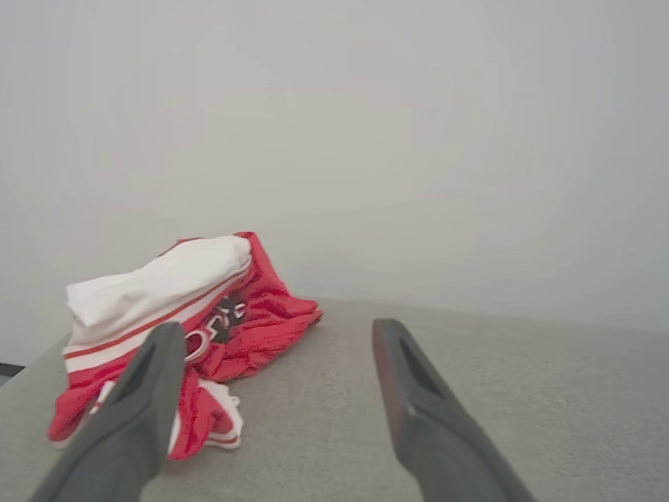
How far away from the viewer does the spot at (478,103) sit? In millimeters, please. I'd estimate 629 millimeters.
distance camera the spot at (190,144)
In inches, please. I'd say 26.4 inches.
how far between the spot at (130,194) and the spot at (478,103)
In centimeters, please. Approximately 51.5 centimeters.
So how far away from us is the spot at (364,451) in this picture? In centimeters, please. About 30.5 centimeters.
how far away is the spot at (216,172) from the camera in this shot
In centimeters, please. About 68.3 centimeters.
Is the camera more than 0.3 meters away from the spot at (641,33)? yep
